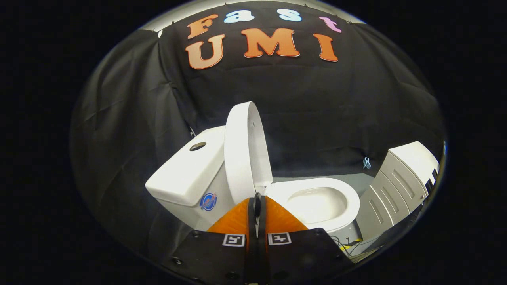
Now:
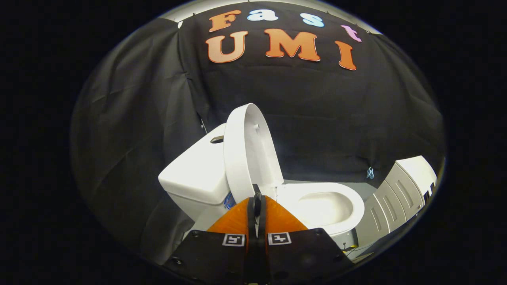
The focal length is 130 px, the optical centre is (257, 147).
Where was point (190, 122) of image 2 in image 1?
[179, 130]
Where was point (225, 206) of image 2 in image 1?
[201, 208]
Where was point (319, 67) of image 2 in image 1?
[300, 62]
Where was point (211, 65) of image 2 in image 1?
[193, 72]
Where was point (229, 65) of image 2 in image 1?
[210, 70]
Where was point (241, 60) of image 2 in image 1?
[221, 64]
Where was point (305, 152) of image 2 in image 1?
[296, 148]
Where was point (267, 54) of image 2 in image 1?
[245, 55]
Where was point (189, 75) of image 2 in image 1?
[173, 83]
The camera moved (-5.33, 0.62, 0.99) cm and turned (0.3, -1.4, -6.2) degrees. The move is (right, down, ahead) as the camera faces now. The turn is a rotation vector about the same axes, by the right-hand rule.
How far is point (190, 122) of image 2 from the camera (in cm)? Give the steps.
In image 1: (179, 130)
Lens distortion: too large to triangulate
Depth ~ 84.8 cm
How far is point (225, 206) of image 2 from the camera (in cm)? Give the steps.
In image 1: (201, 208)
Lens distortion: too large to triangulate
Depth ~ 19.3 cm
